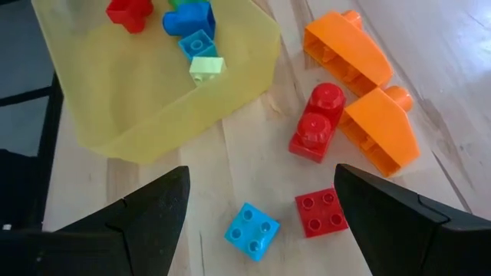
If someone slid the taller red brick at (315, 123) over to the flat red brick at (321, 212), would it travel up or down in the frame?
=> Down.
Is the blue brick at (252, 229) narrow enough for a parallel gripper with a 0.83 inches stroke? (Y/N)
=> N.
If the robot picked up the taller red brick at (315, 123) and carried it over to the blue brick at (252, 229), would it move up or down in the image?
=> Down.
